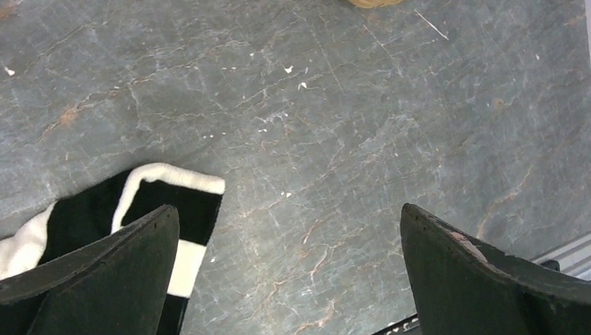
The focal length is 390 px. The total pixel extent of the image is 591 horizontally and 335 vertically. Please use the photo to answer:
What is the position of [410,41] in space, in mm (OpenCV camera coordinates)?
(155, -169, 515)

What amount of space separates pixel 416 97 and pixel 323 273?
264mm

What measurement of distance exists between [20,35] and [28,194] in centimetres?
14.1

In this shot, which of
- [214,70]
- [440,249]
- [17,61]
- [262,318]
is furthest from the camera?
[262,318]

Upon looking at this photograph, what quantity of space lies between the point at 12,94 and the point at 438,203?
1.680 feet

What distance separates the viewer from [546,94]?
0.642 metres

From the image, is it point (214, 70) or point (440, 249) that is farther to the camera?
point (214, 70)

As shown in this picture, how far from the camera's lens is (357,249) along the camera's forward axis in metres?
0.491

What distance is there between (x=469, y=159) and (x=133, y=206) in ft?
1.515

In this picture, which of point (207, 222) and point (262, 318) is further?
point (262, 318)

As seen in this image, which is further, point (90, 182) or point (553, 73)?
point (553, 73)

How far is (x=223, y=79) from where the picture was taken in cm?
41.1

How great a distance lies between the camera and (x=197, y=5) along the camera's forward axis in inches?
15.58

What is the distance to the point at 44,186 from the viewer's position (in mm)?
345

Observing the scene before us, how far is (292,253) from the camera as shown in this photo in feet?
1.484

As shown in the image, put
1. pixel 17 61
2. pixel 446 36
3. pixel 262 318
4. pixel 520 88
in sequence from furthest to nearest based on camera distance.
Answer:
pixel 520 88, pixel 446 36, pixel 262 318, pixel 17 61

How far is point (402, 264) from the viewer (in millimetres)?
523

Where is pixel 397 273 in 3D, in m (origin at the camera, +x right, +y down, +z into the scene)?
(0.137, 0.142, 0.519)

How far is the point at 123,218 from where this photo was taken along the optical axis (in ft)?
1.182

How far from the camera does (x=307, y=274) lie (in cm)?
46.2

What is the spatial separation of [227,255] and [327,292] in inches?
5.44

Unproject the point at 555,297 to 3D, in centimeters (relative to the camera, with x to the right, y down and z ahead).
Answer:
(4.3, 2.1, 6.3)

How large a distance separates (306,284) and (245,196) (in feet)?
0.438
